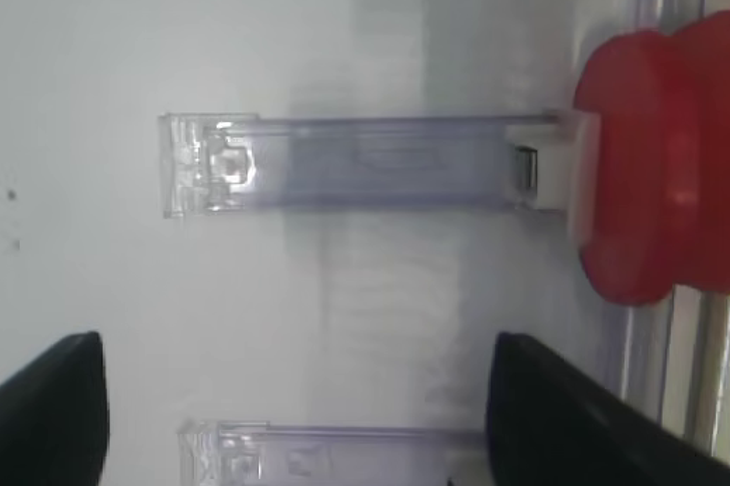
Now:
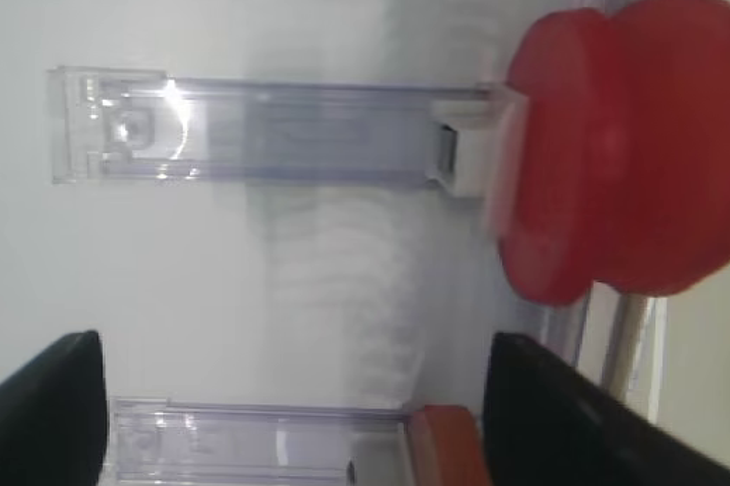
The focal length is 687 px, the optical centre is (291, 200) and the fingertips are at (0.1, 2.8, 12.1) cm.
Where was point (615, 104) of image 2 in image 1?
[687, 111]
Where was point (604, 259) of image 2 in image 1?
[688, 256]
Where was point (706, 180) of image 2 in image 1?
out of view
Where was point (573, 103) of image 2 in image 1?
[647, 113]
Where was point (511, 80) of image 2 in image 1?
[577, 103]
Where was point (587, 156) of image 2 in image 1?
[663, 162]
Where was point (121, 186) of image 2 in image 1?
[221, 219]
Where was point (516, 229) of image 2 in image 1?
[597, 237]
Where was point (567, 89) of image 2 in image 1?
[638, 103]
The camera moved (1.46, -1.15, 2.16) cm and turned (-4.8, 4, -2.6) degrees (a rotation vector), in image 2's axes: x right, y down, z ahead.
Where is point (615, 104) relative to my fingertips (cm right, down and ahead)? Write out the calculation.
In image 1: (687, 111)
Lens distortion: small
With the camera's turn undone = (687, 111) rotated by (4.8, -4, 2.6) degrees = (635, 73)
Disparity in y = 73 - 104 = -31 px
Pixels from centre = 73 - 200 = -127 px
Depth = (focal length * move down - pixels from centre * move ahead) / disparity = (687 * (-1.15) - (-127) * 2.16) / (-31) = (-790.05 - (-274.32)) / (-31) = -515.73 / (-31) = 16.6 cm
Right of the camera = (x - centre x) * depth / focal length = (615 - 291) * 16.6 / 687 = 7.8 cm
Down from the camera = (y - centre y) * depth / focal length = (104 - 200) * 16.6 / 687 = -2.3 cm
Offset = (right, down, depth) - fingertips = (7.8, -2.3, 16.6) - (0.1, 2.8, 12.1) = (7.7, -5.1, 4.5) cm
Would closing now pinch that exact spot? no
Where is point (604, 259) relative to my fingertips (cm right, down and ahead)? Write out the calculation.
In image 1: (688, 256)
Lens distortion: small
With the camera's turn undone = (688, 256) rotated by (4.8, -4, 2.6) degrees = (623, 213)
Disparity in y = 213 - 259 = -46 px
Pixels from centre = 213 - 200 = 13 px
Depth = (focal length * move down - pixels from centre * move ahead) / disparity = (687 * (-1.15) - 13 * 2.16) / (-46) = (-790.05 - 28.08) / (-46) = -818.13 / (-46) = 17.8 cm
Right of the camera = (x - centre x) * depth / focal length = (604 - 291) * 17.8 / 687 = 8.1 cm
Down from the camera = (y - centre y) * depth / focal length = (259 - 200) * 17.8 / 687 = 1.5 cm
Offset = (right, down, depth) - fingertips = (8.1, 1.5, 17.8) - (0.1, 2.8, 12.1) = (8.0, -1.3, 5.7) cm
Would closing now pinch that exact spot? no
